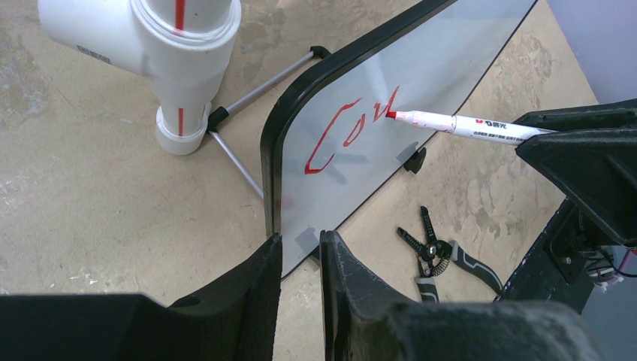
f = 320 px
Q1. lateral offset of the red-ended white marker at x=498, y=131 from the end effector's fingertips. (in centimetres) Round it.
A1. From here, 9 centimetres to the right.

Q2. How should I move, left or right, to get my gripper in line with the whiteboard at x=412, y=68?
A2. Right, I think.

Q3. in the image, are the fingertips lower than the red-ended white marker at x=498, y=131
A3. Yes.

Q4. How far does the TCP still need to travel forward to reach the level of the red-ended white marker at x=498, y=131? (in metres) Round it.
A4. 0.03 metres along the approach axis.

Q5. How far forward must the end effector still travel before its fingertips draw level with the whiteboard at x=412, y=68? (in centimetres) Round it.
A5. 5 centimetres along the approach axis.

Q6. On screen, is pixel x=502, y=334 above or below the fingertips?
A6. Pixel x=502, y=334 appears below the fingertips in the image.

